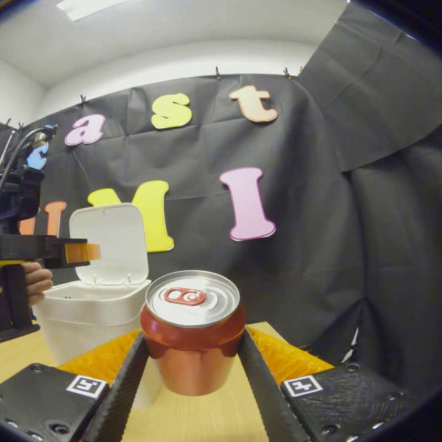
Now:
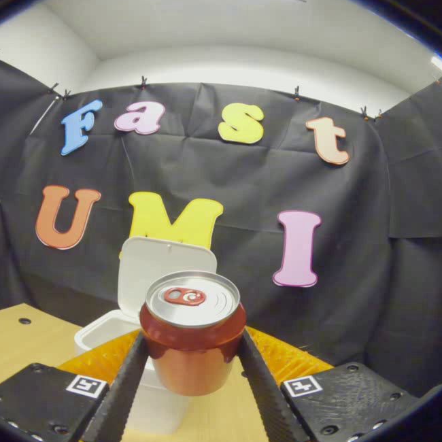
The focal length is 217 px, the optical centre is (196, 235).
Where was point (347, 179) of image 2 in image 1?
[280, 131]
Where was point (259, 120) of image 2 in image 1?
[186, 104]
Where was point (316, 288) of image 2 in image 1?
[280, 238]
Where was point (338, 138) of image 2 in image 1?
[263, 99]
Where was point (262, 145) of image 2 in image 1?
[193, 124]
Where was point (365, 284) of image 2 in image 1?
[334, 224]
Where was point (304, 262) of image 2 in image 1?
[257, 213]
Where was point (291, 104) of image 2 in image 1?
[214, 83]
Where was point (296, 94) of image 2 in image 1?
[216, 74]
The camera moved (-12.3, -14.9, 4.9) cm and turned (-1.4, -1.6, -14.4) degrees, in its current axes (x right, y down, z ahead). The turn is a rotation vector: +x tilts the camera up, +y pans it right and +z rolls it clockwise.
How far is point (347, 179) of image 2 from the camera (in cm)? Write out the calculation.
Same point in image 1: (280, 131)
Lens distortion: too large to triangulate
Estimated depth ≈ 68.7 cm
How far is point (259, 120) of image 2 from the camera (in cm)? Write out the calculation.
Same point in image 1: (186, 104)
Lens distortion: too large to triangulate
Estimated depth ≈ 79.6 cm
